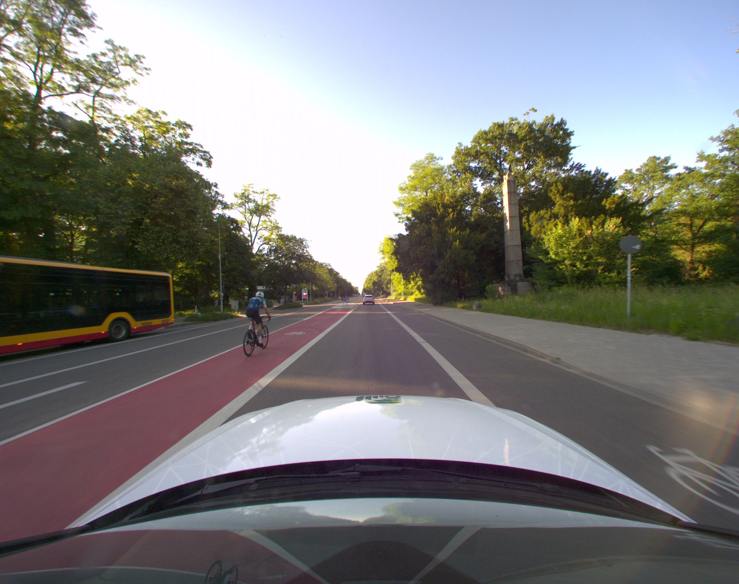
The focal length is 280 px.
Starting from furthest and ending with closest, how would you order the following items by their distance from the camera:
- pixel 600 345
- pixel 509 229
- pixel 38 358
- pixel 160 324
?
pixel 509 229 > pixel 160 324 > pixel 38 358 > pixel 600 345

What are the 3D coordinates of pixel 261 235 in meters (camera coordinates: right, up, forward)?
(-19.85, 9.39, 48.32)

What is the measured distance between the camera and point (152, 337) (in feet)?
42.9

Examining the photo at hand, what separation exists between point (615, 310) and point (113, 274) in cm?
2011

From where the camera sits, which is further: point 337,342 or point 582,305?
point 582,305

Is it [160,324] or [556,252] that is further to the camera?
[556,252]

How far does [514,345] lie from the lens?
769cm

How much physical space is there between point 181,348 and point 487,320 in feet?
40.1

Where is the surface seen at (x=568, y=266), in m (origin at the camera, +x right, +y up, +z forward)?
(14.81, 1.82, 21.10)

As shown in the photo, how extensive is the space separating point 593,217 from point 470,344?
2121 cm

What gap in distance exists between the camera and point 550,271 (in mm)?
21676

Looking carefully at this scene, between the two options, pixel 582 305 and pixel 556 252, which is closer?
pixel 582 305

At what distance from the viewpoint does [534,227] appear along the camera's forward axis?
23713 millimetres

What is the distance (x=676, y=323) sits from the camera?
7606 millimetres

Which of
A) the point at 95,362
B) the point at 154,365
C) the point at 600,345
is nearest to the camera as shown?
the point at 154,365

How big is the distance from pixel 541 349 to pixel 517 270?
20.2 meters

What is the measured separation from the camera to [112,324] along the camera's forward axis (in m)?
11.9

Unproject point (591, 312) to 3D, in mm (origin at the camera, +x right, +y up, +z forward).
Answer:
(7991, -810, 10200)

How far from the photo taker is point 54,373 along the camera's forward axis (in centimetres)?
638

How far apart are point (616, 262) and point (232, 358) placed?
2504 cm

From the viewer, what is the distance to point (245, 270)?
3799 cm

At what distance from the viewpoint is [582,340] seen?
7.47 metres

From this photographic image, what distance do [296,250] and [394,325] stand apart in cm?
3077
